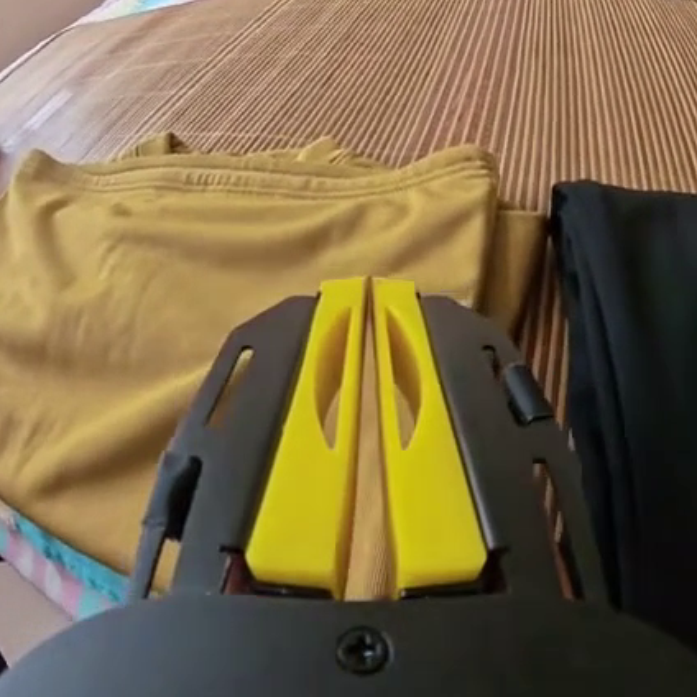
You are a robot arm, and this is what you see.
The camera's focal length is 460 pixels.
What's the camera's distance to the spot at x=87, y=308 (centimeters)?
Somewhere near 29.6 centimeters.
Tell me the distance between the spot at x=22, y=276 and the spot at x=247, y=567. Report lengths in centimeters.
Around 39.0 centimeters.
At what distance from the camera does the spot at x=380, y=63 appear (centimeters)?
I'd estimate 46.7 centimeters.
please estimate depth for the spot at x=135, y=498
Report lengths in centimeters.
23.8 centimeters from the camera.
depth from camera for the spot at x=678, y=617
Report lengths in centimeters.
Approximately 13.2 centimeters.
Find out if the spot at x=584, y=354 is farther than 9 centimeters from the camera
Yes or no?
yes
